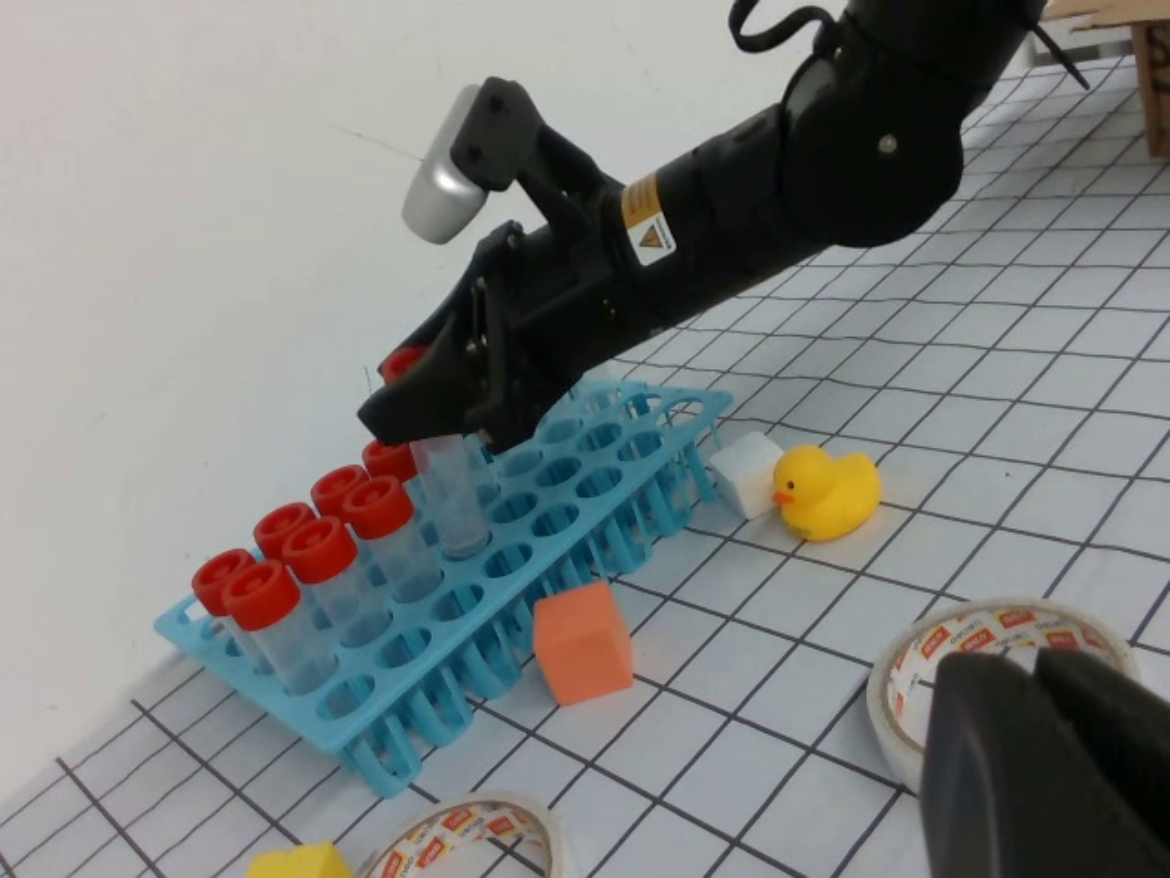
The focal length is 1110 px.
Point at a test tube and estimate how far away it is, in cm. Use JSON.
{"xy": [262, 595], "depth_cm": 45.8}
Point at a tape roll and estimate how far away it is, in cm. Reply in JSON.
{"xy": [1013, 626], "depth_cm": 41.7}
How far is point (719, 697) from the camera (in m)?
0.462
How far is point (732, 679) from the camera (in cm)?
46.8
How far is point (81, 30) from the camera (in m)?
0.570
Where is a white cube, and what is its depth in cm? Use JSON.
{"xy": [744, 465], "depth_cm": 55.6}
